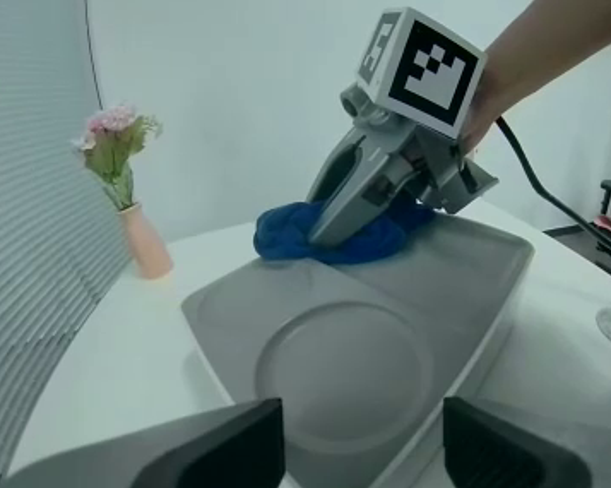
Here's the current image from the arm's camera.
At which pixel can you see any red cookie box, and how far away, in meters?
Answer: no red cookie box visible
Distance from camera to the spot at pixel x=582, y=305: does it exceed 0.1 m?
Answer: yes
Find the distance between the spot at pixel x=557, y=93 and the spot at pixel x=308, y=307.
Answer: 1.974 m
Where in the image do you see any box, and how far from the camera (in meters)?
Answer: x=344, y=372, 0.119 m
